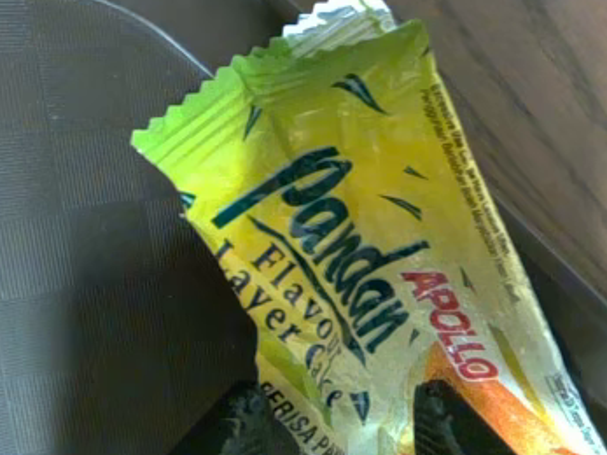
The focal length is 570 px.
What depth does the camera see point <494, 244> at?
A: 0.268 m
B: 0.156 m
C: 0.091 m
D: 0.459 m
C
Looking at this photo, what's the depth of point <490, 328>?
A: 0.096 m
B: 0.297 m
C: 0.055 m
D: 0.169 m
A
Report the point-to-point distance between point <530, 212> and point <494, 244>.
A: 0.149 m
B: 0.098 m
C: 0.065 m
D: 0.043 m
D
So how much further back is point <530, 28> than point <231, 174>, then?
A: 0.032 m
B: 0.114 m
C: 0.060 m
A
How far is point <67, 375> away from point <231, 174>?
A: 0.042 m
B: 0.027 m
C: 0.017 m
A
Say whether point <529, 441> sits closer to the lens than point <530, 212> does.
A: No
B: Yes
B
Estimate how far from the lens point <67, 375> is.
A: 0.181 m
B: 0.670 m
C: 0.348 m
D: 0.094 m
D
